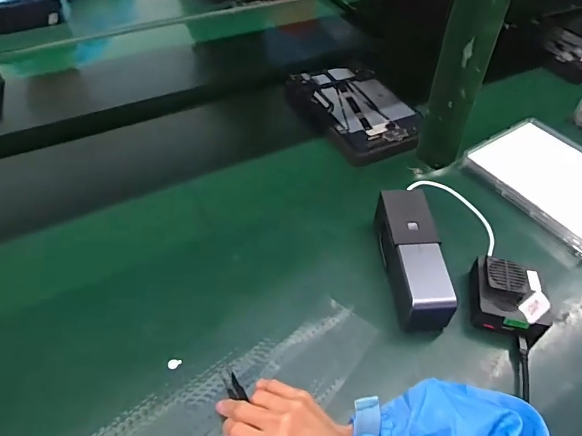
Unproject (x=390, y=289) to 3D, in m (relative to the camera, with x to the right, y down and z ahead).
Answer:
(0.113, 0.080, 0.464)

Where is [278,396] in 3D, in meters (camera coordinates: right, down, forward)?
(-0.009, 0.148, 0.348)

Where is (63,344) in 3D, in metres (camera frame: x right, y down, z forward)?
(-0.233, 0.131, 0.448)

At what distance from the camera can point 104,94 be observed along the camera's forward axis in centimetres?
121.4

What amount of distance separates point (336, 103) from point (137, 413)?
0.531 meters

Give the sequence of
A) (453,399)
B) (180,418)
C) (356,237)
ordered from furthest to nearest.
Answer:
1. (356,237)
2. (180,418)
3. (453,399)

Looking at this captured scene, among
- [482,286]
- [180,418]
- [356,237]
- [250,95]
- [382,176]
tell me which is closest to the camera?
[180,418]

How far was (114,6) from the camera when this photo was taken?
3.992ft

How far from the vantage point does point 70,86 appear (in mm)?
1176

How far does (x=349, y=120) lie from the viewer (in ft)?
2.185

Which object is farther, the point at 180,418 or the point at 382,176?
the point at 382,176

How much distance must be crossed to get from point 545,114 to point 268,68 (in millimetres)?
633

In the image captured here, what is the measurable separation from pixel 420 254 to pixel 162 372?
285 millimetres

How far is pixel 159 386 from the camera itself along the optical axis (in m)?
0.404

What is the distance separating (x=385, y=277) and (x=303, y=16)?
77.6 centimetres

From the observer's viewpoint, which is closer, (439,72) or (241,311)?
(241,311)

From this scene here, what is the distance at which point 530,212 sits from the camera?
532mm

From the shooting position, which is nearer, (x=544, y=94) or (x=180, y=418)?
(x=180, y=418)

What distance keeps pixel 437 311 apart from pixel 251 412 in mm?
201

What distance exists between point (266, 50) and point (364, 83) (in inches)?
15.52

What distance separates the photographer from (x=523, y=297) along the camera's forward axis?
0.425 meters

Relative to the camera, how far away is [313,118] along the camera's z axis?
704 mm

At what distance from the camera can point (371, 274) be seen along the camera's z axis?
484 mm
